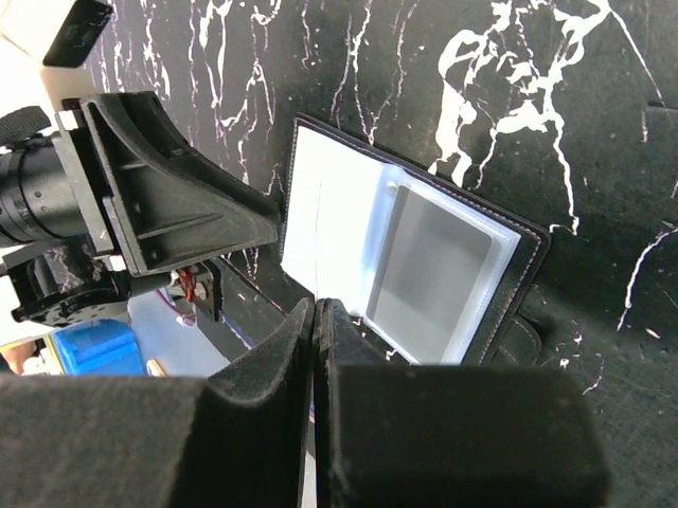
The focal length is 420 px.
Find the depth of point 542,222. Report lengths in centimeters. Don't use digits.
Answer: Sixteen centimetres.
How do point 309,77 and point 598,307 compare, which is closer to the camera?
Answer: Point 598,307.
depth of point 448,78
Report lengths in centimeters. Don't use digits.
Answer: Seventeen centimetres.
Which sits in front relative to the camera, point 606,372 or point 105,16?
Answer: Point 606,372.
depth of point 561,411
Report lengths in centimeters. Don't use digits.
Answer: Three centimetres.
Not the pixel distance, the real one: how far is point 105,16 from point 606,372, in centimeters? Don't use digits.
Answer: Thirty-one centimetres.
